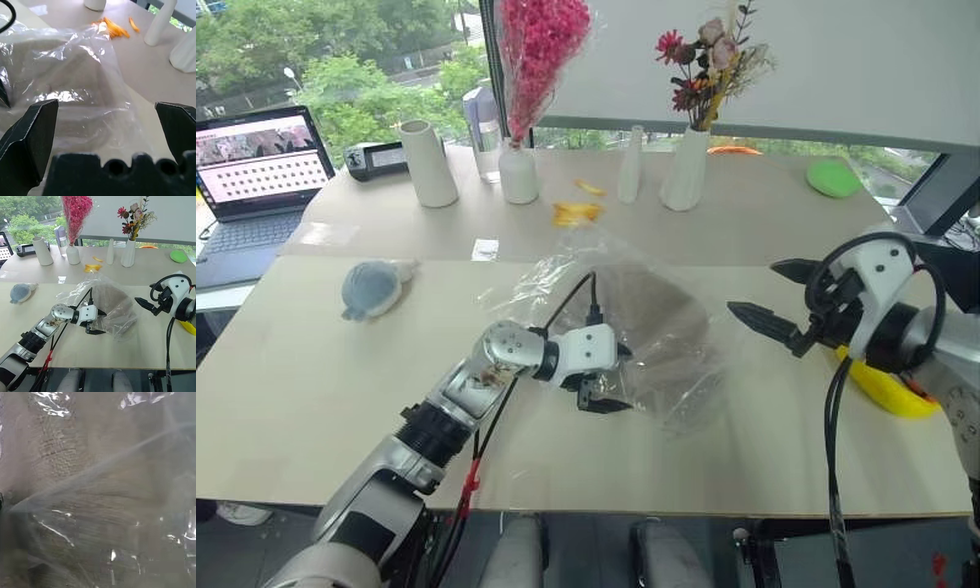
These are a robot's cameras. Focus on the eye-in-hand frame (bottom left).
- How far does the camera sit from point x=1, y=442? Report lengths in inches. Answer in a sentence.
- The distance from the camera to point x=1, y=442 is 4.0 inches.
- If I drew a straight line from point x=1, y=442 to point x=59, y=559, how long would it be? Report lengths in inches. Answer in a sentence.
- The distance from point x=1, y=442 to point x=59, y=559 is 1.8 inches.
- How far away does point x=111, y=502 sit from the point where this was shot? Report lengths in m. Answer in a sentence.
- The depth of point x=111, y=502 is 0.097 meters.
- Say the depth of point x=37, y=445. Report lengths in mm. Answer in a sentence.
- The distance from the camera to point x=37, y=445 is 101 millimeters.
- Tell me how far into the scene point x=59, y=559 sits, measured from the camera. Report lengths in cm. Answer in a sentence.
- Along the camera's viewing axis, point x=59, y=559 is 9.2 centimeters out.
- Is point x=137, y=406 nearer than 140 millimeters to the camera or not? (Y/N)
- Y
